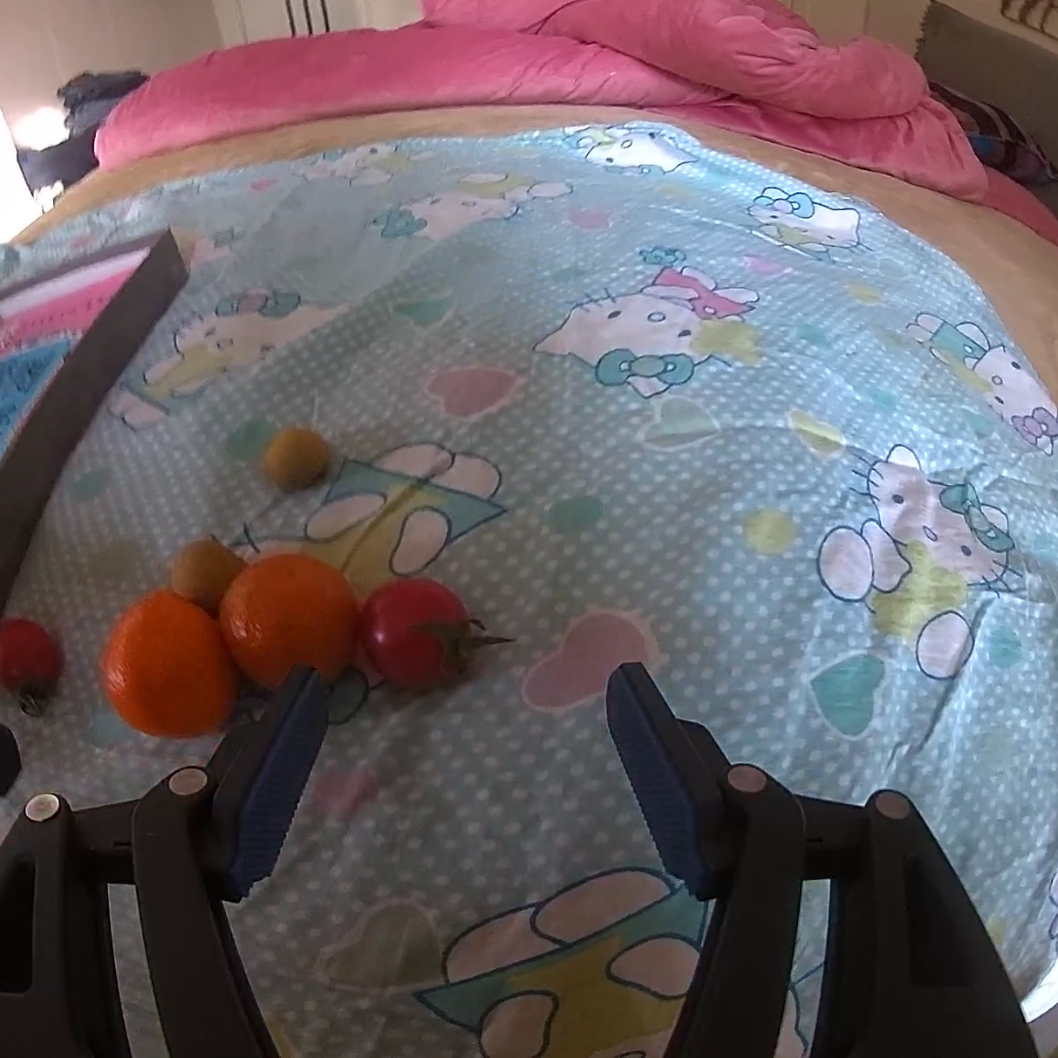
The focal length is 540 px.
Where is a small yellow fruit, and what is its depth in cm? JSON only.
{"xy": [295, 457], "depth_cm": 18.4}
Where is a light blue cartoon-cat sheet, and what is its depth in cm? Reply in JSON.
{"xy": [649, 390], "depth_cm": 19.9}
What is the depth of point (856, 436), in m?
0.183
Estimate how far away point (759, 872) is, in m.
0.053
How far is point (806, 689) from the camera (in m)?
0.126
